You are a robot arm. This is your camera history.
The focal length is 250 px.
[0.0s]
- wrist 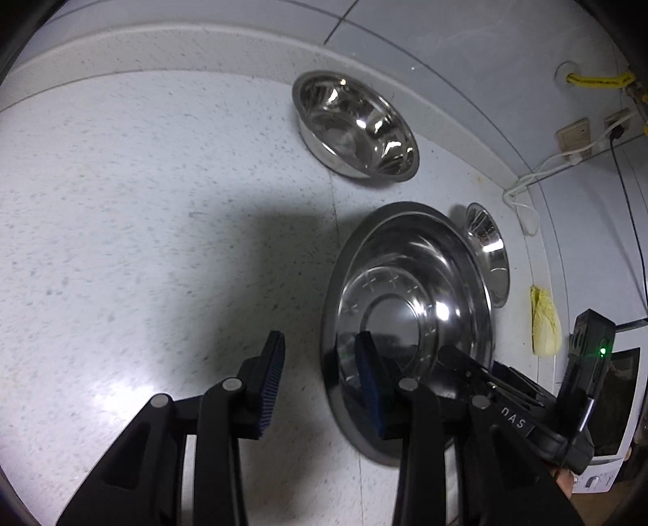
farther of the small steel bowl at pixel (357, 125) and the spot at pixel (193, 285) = small steel bowl at pixel (357, 125)
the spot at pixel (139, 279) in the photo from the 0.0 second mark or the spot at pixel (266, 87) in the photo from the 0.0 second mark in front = spot at pixel (139, 279) in the photo from the 0.0 second mark
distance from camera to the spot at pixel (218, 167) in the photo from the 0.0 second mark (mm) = 156
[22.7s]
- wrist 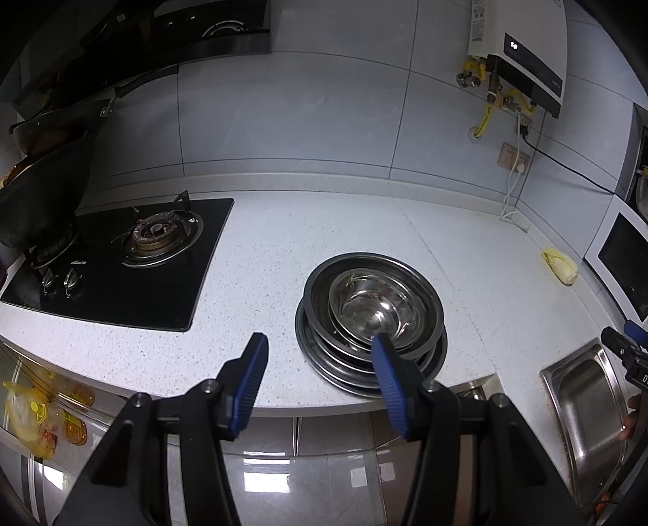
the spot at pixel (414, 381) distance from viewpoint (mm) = 74
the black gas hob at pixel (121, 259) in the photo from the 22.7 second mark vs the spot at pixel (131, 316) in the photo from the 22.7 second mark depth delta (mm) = 90
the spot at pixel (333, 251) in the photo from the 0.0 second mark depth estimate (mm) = 182
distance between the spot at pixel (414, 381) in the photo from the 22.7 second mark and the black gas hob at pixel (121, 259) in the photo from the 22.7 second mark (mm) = 559
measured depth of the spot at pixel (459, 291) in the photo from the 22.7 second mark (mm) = 429
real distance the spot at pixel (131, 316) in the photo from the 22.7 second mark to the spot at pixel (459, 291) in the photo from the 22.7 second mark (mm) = 591
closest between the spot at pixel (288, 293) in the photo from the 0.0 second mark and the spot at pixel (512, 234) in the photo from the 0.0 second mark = spot at pixel (288, 293) in the photo from the 0.0 second mark
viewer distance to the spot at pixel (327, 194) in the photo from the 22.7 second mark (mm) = 695
